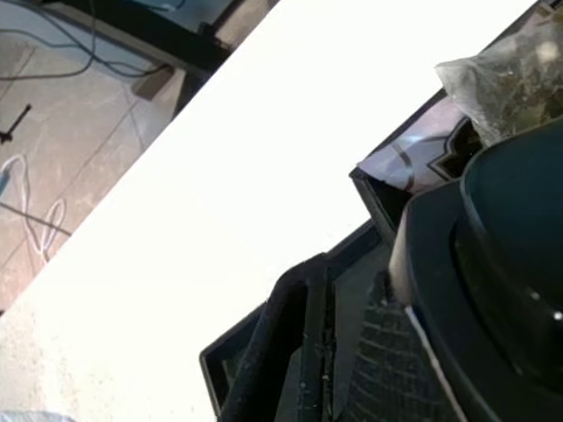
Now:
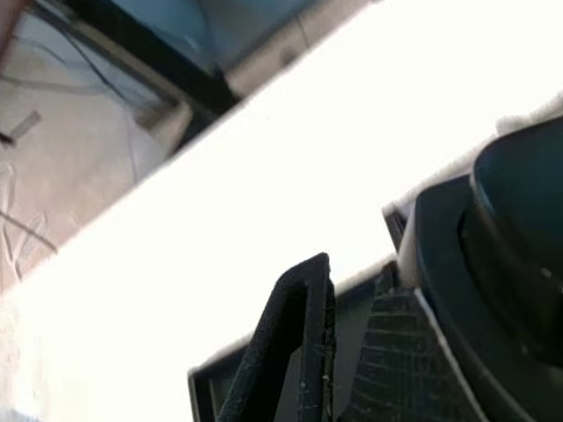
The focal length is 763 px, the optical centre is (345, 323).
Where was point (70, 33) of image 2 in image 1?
[49, 13]
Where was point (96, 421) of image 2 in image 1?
[123, 411]
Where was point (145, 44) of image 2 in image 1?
[124, 13]
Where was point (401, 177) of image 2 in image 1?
[379, 123]
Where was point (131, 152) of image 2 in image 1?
[135, 123]
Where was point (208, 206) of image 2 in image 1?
[195, 181]
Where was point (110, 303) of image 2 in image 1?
[118, 293]
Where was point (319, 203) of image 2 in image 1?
[302, 162]
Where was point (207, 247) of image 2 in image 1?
[200, 223]
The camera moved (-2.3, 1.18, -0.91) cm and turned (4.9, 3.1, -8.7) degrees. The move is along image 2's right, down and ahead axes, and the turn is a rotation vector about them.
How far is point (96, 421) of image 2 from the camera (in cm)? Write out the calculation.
Same point in image 1: (123, 411)
Lens distortion: small
Corrected for the turn = (123, 411) rotated by (-4.9, -3.1, 8.7) degrees = (58, 441)
Disparity in x = 58 - 96 = -38 px
Pixels from centre = 58 - 345 = -287 px
Depth = (focal length * move right - pixels from centre * move ahead) / disparity = (763 * (-2.3) - (-287) * (-0.91)) / (-38) = (-1754.9 - 261.17) / (-38) = -2016.07 / (-38) = 53.1 cm
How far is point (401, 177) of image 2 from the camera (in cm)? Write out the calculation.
Same point in image 1: (379, 123)
Lens distortion: small
Corrected for the turn = (379, 123) rotated by (-4.9, -3.1, 8.7) degrees = (362, 196)
Disparity in x = 362 - 401 = -39 px
Pixels from centre = 362 - 345 = 17 px
Depth = (focal length * move right - pixels from centre * move ahead) / disparity = (763 * (-2.3) - 17 * (-0.91)) / (-39) = (-1754.9 - (-15.47)) / (-39) = -1739.43 / (-39) = 44.6 cm
